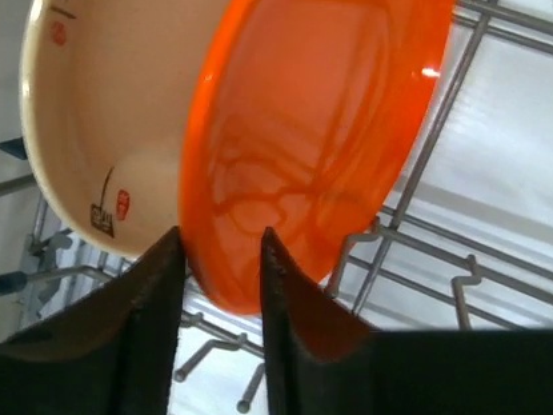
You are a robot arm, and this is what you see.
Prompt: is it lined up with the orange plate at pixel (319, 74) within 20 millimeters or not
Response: no

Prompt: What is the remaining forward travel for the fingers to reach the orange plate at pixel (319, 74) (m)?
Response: Something like 0.057 meters.

